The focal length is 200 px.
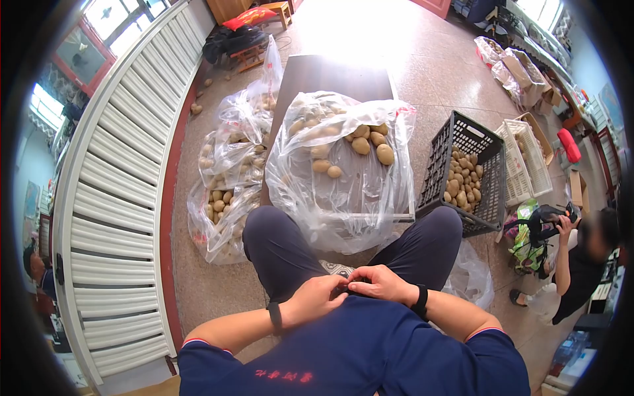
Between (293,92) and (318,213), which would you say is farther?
(293,92)

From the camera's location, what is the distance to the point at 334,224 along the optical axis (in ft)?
2.13

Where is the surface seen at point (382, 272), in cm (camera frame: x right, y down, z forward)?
(11.6, 14.2, 38.0)

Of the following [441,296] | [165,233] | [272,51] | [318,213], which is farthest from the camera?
[165,233]

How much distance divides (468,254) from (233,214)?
1.09 meters

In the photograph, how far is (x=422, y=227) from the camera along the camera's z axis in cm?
47.2

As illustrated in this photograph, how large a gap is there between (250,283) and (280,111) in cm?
78.0

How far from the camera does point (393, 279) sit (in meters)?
0.37

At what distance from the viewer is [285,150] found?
0.60 m

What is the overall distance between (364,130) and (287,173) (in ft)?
0.99

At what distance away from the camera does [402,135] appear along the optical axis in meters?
0.69

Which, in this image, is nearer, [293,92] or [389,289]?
[389,289]

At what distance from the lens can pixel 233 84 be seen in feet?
3.87

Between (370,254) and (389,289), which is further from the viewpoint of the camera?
(370,254)

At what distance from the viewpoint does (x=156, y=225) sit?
727 millimetres

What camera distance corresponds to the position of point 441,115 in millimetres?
1015

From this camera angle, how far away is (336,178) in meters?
0.69

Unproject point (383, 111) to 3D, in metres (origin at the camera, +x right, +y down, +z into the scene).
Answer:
(0.184, -0.278, 0.564)

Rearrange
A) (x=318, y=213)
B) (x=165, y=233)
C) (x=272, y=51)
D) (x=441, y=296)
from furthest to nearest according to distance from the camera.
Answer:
1. (x=165, y=233)
2. (x=272, y=51)
3. (x=318, y=213)
4. (x=441, y=296)

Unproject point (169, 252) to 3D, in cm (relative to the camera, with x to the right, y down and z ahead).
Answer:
(-84.2, 27.6, 84.5)

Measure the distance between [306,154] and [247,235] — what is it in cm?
34.6

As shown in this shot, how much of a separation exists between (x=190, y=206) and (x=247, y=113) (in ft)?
1.81

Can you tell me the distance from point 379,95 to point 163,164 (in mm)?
1112
